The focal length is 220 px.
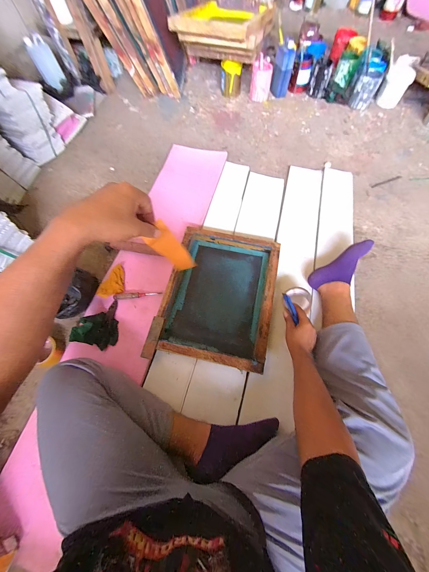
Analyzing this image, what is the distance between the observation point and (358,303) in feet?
2.432

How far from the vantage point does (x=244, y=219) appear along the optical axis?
2.879 ft

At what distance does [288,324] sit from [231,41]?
121.7 cm

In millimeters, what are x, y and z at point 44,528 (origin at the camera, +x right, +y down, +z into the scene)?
(-408, 580, 520)

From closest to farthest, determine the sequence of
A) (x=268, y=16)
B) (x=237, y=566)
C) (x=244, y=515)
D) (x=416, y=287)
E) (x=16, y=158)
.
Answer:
1. (x=237, y=566)
2. (x=244, y=515)
3. (x=416, y=287)
4. (x=16, y=158)
5. (x=268, y=16)

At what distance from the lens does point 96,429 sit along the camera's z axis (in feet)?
1.620

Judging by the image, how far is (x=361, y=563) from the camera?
0.252 metres

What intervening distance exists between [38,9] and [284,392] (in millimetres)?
1783

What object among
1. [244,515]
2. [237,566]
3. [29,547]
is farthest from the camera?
[29,547]

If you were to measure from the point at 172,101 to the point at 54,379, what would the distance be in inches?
54.75

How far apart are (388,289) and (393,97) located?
102.0 cm

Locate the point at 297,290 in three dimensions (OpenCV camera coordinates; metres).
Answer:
(0.269, 0.014, 0.707)

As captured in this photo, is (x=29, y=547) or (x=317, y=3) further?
(x=317, y=3)

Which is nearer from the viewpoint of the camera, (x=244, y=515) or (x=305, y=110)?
(x=244, y=515)

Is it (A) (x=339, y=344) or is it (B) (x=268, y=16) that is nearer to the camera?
(A) (x=339, y=344)

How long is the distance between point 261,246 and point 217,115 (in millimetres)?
827

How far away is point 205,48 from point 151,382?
1445 millimetres

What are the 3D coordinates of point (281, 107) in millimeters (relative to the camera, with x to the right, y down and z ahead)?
(344, -919, 1118)

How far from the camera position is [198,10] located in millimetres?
985

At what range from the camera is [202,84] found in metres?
1.188

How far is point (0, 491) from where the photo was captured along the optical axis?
1.717ft

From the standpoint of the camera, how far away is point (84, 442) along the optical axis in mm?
478

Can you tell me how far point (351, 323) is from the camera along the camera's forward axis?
59.1cm
